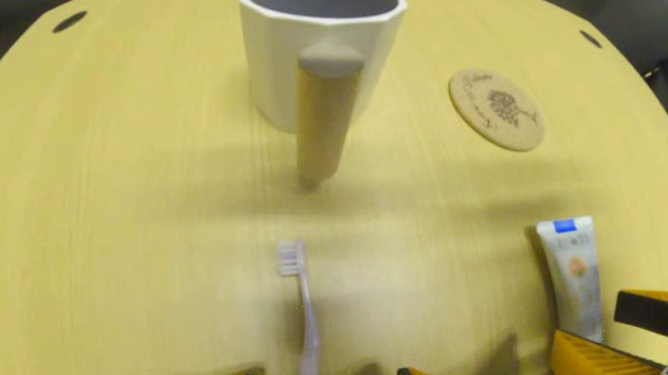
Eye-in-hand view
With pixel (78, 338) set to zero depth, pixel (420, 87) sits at 10.6 centimetres.
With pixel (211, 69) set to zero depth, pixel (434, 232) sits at -3.7 centimetres.
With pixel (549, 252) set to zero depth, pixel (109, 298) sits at -3.1 centimetres.
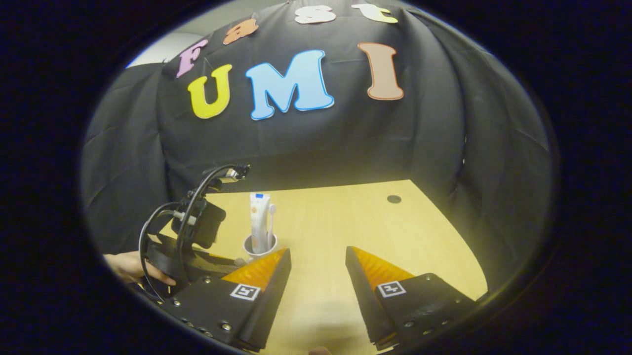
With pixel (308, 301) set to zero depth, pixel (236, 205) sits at 38.4 centimetres.
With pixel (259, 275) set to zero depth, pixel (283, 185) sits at 64.4 centimetres.
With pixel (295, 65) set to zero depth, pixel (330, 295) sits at -22.9 centimetres.
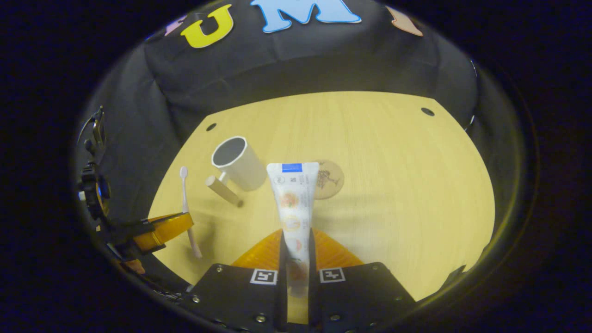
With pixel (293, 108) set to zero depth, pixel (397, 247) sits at -32.7 centimetres.
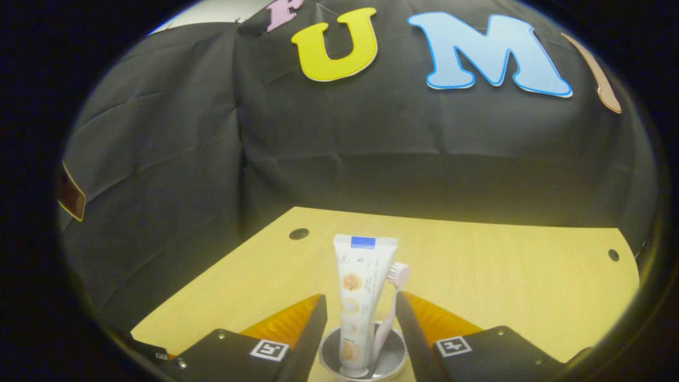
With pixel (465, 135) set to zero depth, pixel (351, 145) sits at 20.0 centimetres.
